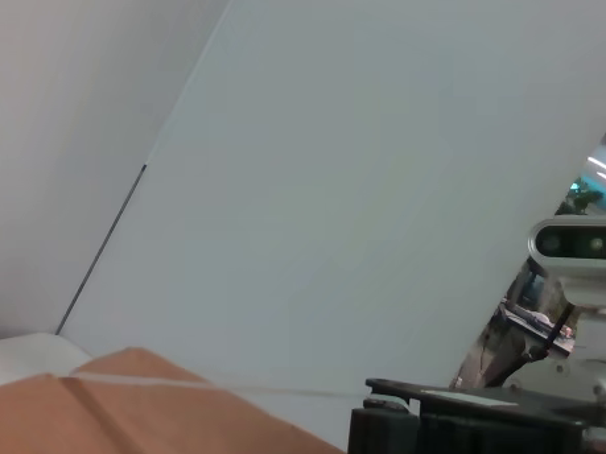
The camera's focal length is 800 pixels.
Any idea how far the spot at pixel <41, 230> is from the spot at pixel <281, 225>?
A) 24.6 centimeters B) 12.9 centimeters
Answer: A)
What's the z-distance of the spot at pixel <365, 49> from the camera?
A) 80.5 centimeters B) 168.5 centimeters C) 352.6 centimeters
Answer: A)
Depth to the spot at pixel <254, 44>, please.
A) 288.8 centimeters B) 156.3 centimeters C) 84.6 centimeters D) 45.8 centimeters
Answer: C)
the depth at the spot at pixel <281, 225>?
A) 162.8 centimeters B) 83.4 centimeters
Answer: B)
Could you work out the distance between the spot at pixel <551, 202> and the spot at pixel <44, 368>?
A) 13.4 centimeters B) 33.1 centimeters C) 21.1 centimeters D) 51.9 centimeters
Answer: D)
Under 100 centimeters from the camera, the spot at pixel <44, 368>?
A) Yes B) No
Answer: A)
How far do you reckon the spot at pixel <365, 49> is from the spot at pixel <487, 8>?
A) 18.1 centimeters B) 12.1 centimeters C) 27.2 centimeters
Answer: B)
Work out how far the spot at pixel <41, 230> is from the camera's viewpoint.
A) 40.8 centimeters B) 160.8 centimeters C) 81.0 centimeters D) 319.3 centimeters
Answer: C)
